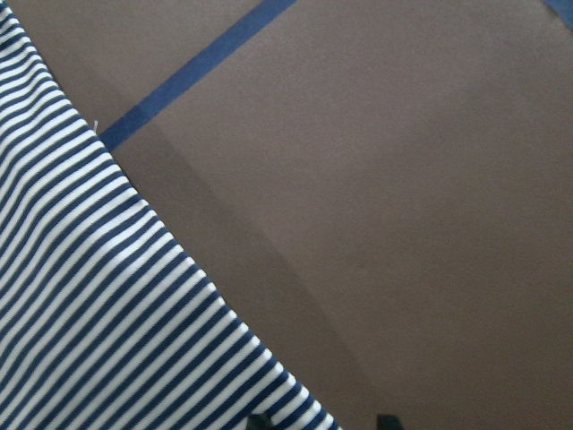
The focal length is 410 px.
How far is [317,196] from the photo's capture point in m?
0.170

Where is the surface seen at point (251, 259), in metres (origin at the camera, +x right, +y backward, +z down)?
(-0.015, -0.171, 0.019)

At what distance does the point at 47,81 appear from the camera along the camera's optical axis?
0.584 ft

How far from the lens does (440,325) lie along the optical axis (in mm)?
158

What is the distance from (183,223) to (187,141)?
0.036 meters

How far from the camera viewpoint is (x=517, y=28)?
6.61 inches

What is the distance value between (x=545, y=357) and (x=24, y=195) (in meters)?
0.206

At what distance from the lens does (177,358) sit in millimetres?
147

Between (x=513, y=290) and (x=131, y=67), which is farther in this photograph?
(x=131, y=67)

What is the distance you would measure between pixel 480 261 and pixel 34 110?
0.625 feet

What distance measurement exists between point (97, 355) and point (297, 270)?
80 mm

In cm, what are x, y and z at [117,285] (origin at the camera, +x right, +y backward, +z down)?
(-6.1, -15.0, 2.6)

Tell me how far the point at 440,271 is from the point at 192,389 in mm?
102

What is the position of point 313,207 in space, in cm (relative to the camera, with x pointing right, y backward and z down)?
(1.1, -17.0, -0.3)

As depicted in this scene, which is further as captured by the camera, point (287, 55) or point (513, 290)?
point (287, 55)

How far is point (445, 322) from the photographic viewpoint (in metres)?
0.158

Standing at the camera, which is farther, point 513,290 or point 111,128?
point 111,128

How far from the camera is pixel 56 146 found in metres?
0.165

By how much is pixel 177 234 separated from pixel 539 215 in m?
0.145

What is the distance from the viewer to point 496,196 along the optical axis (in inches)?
6.34

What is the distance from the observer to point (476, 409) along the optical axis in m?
0.153
